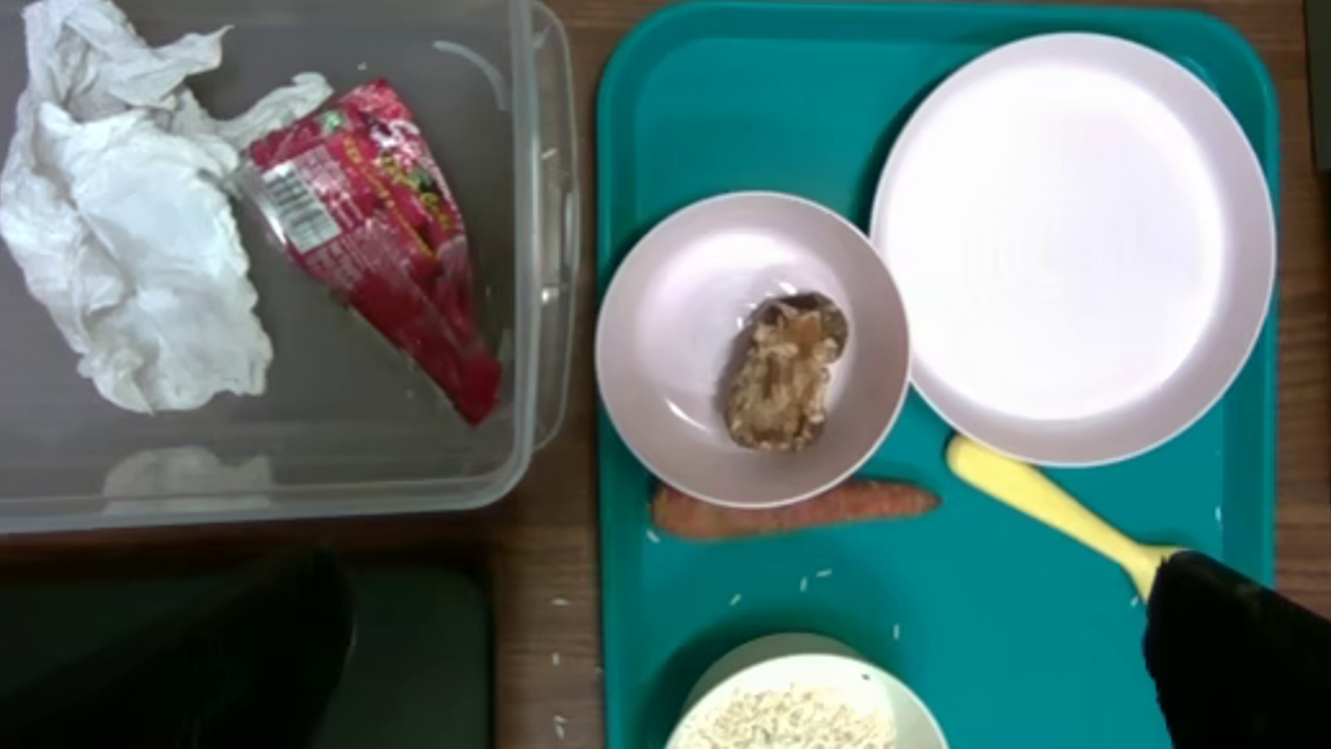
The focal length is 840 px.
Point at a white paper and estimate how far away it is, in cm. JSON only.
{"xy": [117, 196], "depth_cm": 29.5}
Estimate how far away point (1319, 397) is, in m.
0.401
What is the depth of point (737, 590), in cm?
36.4
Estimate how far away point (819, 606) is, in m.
0.369
